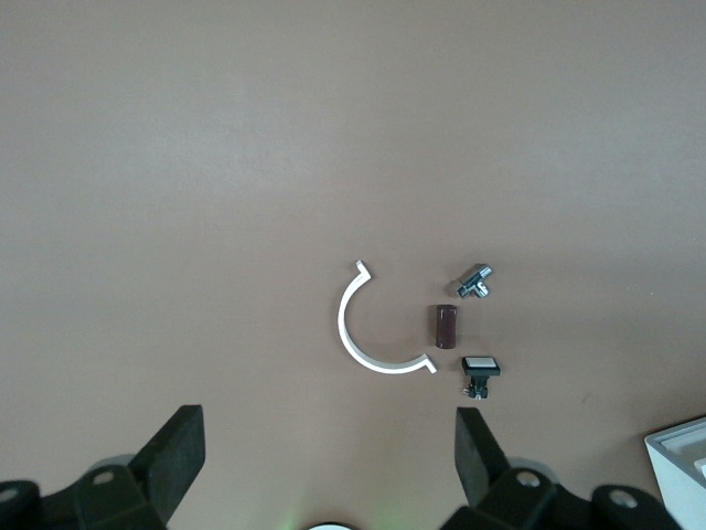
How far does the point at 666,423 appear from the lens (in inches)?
26.05

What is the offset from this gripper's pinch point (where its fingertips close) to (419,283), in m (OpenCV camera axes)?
(0.104, -0.042, 0.471)

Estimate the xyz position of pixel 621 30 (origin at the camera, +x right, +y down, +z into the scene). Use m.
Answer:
(0.357, -0.322, 0.571)

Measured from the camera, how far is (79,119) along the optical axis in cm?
60.8

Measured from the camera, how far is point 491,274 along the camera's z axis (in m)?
0.63

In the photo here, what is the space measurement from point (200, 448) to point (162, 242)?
54.7 cm

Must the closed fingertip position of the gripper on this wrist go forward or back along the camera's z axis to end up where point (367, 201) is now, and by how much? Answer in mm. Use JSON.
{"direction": "forward", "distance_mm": 453}

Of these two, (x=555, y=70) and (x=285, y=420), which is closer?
(x=555, y=70)

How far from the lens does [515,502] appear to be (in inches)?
3.82

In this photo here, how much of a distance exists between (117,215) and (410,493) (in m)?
0.63

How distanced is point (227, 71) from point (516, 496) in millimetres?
631

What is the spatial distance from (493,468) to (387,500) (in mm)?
666

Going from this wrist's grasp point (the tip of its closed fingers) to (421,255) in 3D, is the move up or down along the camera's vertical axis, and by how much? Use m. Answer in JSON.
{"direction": "up", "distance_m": 0.083}

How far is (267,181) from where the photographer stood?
616 mm

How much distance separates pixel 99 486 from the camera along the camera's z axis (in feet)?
0.33

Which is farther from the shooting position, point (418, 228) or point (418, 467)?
point (418, 467)

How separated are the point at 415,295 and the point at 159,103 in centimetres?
45.9

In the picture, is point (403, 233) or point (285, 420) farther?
point (285, 420)

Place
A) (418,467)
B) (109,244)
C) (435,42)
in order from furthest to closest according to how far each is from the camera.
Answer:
(418,467), (109,244), (435,42)

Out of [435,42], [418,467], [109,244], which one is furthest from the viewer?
[418,467]

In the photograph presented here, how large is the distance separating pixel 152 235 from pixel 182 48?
268 millimetres

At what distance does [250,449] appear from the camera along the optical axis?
2.257 feet

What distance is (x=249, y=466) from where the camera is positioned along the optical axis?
2.274 feet

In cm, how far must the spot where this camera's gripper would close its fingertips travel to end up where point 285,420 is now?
55.2

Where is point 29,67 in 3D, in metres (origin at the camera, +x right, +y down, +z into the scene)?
(-0.461, -0.284, 0.598)

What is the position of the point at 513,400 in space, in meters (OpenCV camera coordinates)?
(0.244, 0.203, 0.662)

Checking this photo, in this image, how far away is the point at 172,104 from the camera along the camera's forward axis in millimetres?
601
